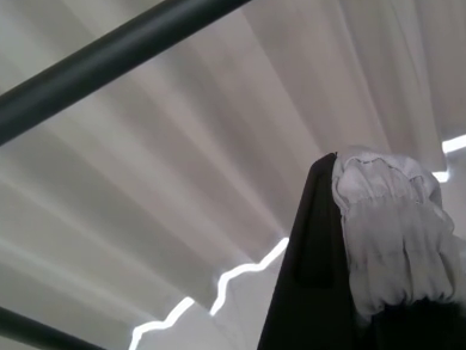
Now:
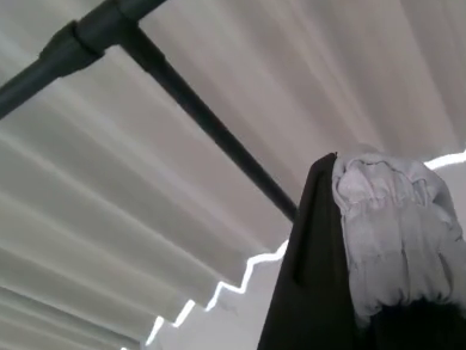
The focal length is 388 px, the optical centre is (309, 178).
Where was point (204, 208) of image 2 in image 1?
[74, 287]
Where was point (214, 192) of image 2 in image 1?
[84, 271]
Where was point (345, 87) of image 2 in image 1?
[227, 158]
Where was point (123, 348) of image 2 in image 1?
out of view
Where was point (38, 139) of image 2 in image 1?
out of view
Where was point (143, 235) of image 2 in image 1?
out of view
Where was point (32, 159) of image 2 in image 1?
out of view
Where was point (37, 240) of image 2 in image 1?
out of view
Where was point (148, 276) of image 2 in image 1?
out of view
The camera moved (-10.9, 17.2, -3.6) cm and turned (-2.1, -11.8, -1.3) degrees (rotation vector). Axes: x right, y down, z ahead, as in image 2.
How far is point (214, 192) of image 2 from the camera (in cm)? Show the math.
In image 1: (84, 271)
Lens distortion: small
Corrected for the turn = (84, 271) rotated by (2.1, 11.8, 1.3) degrees = (180, 245)
Parallax in y = 245 - 192 = 53 px
Pixels from centre = 245 - 178 = 67 px
Depth = (focal length * move down - pixels from centre * move ahead) / parallax = (388 * 17.2 - 67 * (-3.6)) / 53 = (6673.6 - (-241.2)) / 53 = 6914.8 / 53 = 130.5 cm
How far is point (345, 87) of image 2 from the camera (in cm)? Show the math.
In image 1: (227, 158)
Lens distortion: small
Corrected for the turn = (227, 158) rotated by (2.1, 11.8, 1.3) degrees = (309, 143)
Parallax in y = 143 - 87 = 56 px
Pixels from centre = 143 - 178 = -35 px
Depth = (focal length * move down - pixels from centre * move ahead) / parallax = (388 * 17.2 - (-35) * (-3.6)) / 56 = (6673.6 - 126) / 56 = 6547.6 / 56 = 116.9 cm
